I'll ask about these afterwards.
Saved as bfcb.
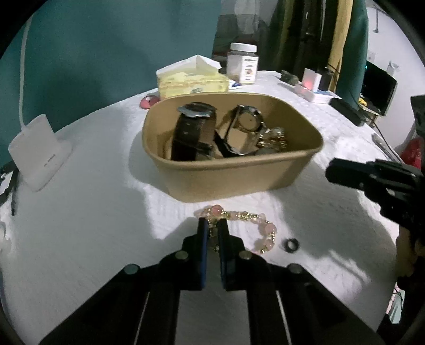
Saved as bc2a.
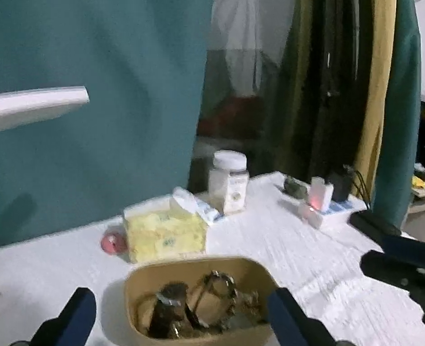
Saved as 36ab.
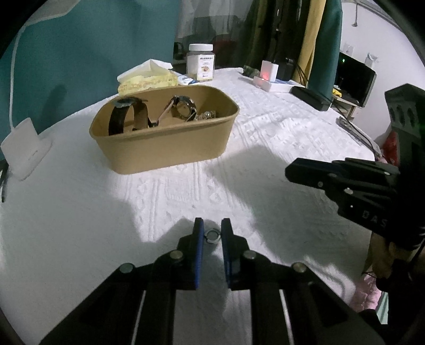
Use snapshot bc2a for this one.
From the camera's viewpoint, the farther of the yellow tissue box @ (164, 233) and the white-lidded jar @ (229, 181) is the white-lidded jar.
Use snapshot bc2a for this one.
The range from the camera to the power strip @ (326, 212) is 0.536 m.
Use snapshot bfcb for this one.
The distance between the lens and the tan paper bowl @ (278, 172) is 0.131 m.
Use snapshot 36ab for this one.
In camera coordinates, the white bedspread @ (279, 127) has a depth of 0.244 m.
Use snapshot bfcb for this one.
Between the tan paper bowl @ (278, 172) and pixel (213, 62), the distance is 0.221 m.
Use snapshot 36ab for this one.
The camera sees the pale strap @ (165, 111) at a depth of 0.203 m.
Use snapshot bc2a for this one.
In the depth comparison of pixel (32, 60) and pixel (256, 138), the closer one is pixel (32, 60).
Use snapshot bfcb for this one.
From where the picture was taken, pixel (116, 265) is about 0.102 m away.
